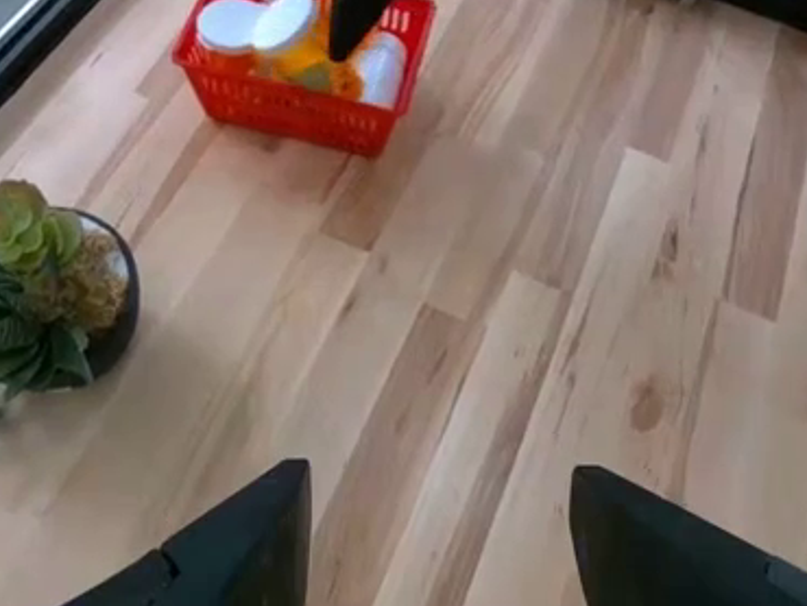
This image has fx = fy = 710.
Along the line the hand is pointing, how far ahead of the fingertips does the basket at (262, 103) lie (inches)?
15.8
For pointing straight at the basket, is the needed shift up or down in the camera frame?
up
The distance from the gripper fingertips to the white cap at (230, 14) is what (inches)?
16.7
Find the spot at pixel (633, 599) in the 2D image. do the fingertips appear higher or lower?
higher
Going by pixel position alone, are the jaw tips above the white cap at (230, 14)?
no
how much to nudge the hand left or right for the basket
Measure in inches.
left: 3.7
